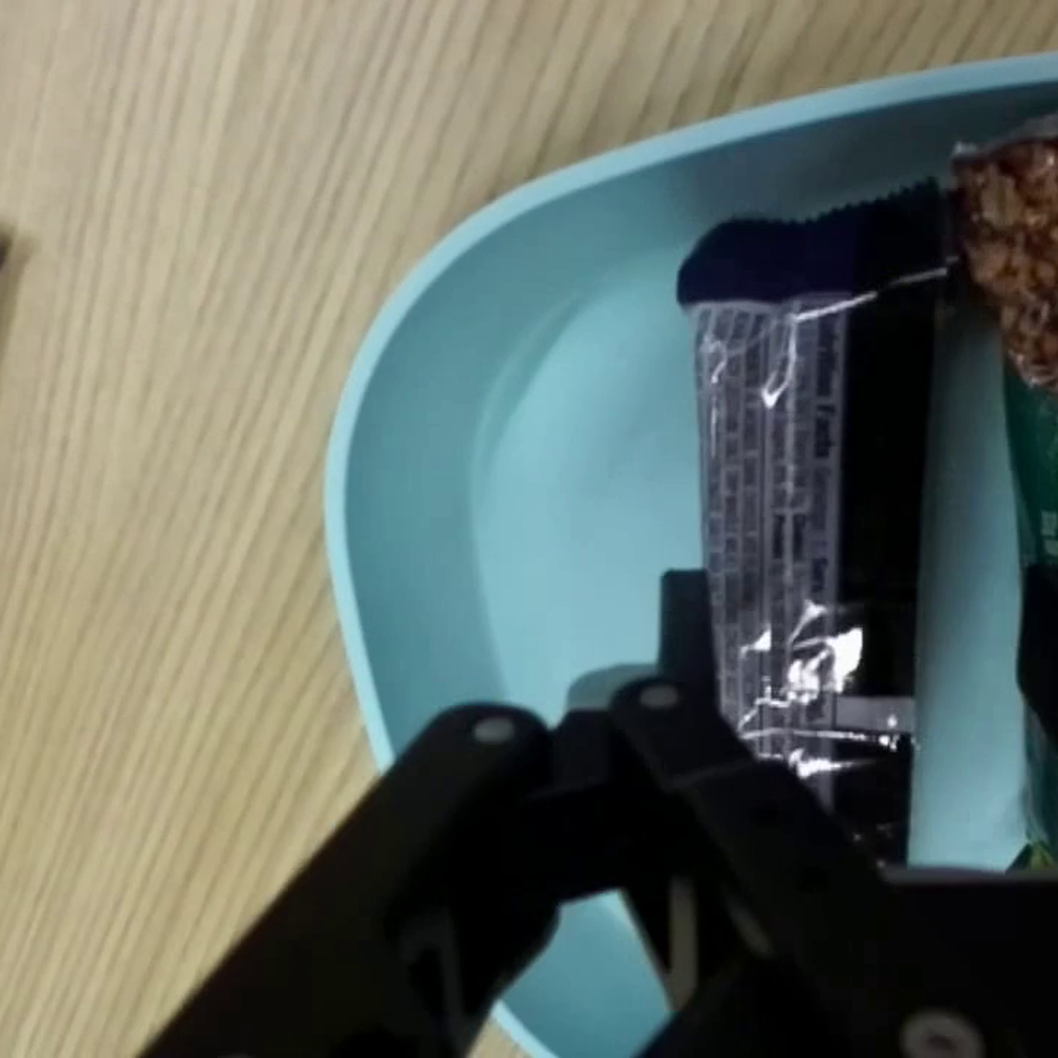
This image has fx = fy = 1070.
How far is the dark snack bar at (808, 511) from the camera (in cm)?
17.4
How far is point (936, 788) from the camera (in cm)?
21.1
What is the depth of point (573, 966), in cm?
21.9
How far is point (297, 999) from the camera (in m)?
0.079
